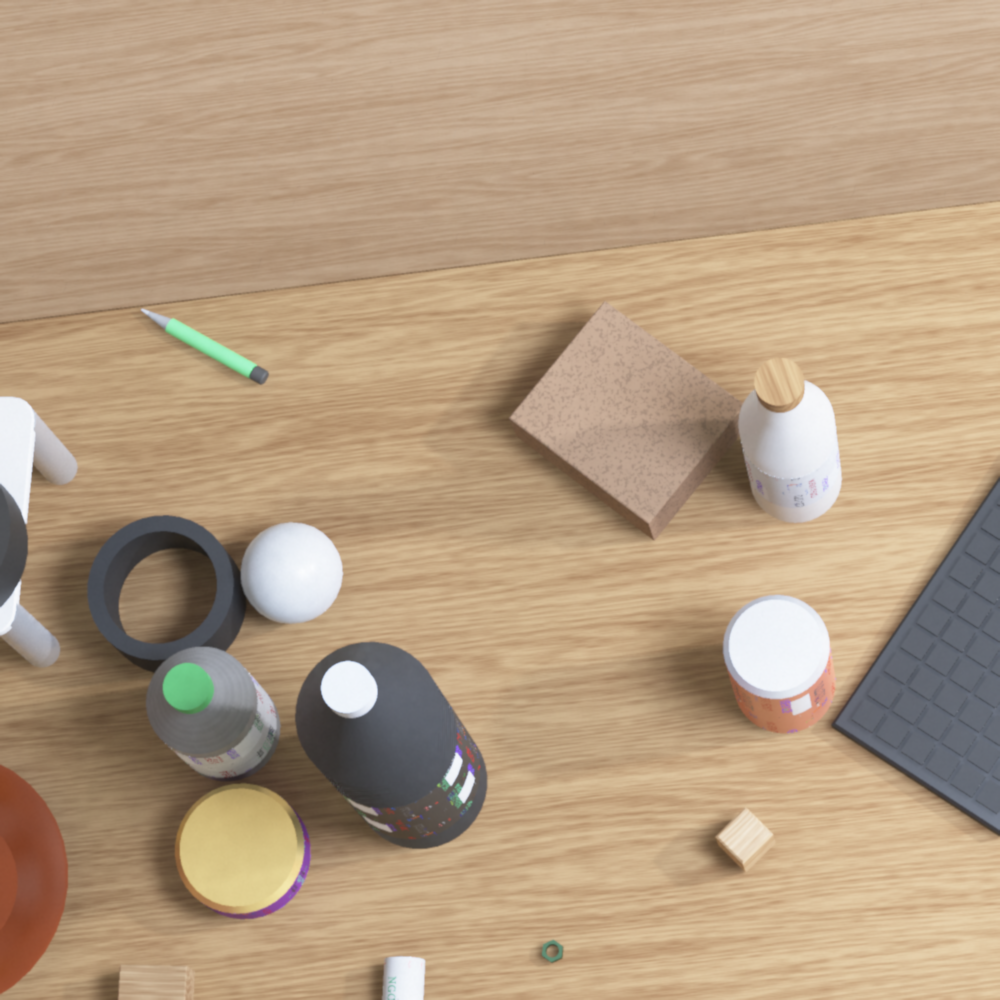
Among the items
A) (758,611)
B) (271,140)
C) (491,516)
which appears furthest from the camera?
(271,140)

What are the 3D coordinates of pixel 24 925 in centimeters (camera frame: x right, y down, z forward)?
(-31.1, 27.8, 251.7)

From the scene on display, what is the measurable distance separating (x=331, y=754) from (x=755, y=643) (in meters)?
0.29

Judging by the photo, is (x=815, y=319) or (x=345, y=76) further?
(x=345, y=76)

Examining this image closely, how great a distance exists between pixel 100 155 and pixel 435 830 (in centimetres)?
134.9

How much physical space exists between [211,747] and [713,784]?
12.91 inches

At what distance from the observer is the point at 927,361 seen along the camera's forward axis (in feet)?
8.37

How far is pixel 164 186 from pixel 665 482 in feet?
4.07

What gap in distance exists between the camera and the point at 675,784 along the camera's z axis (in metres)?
2.50

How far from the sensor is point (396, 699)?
225.6cm

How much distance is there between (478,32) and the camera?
3.63m

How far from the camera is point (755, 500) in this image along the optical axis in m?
2.54

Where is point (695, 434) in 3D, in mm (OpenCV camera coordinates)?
(127, -43, 2507)

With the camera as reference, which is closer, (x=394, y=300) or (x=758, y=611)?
(x=758, y=611)

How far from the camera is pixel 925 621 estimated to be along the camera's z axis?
249.0 centimetres

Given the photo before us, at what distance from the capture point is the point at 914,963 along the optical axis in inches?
96.59

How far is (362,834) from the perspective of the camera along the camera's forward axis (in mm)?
2516
